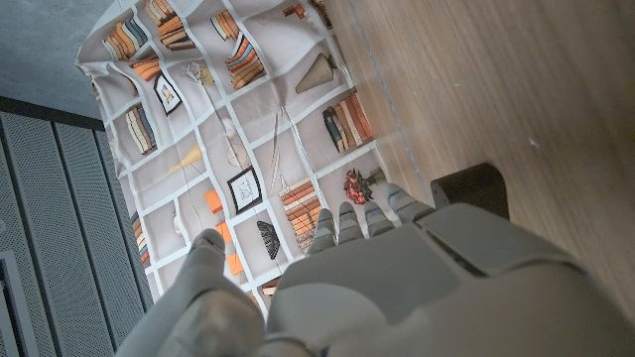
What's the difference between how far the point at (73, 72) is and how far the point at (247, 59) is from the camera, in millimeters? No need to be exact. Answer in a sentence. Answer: It's 419 millimeters farther away.
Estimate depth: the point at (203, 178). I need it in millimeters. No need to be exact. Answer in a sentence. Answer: It's about 702 millimeters away.
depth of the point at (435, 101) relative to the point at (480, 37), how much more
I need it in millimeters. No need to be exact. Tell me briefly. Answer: Close to 80 millimeters.
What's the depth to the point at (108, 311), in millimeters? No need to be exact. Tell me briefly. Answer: Roughly 1173 millimeters.
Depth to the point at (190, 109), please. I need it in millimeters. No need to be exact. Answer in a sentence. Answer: That's 717 millimeters.
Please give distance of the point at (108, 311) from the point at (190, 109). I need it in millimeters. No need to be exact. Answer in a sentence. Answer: My estimate is 1182 millimeters.
